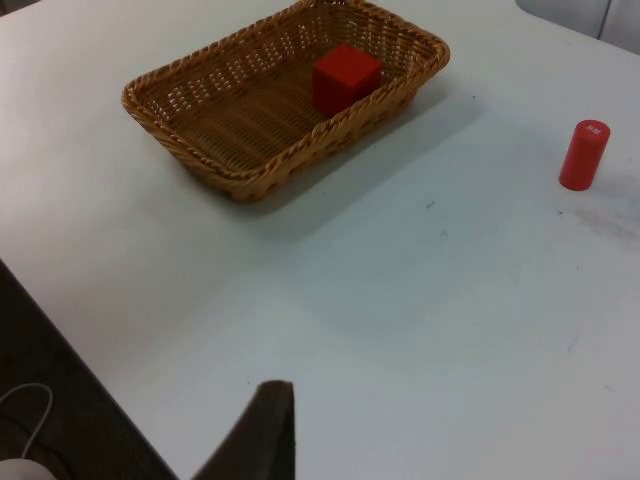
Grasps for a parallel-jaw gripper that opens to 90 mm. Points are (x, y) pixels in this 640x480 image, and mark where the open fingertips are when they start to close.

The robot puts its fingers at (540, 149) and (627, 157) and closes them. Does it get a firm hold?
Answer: Yes

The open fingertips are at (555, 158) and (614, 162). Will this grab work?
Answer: Yes

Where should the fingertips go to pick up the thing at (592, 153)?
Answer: [[554, 149], [612, 164]]

